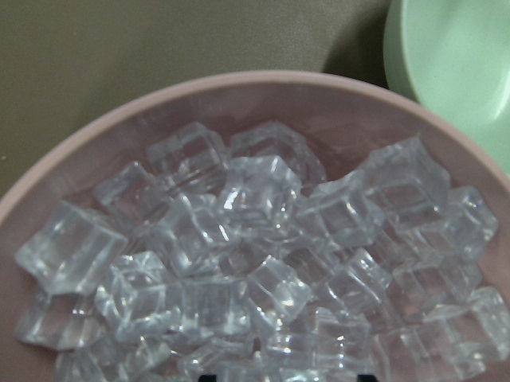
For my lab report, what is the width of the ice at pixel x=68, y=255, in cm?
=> 2.7 centimeters
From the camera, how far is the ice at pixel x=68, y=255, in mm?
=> 127 millimeters
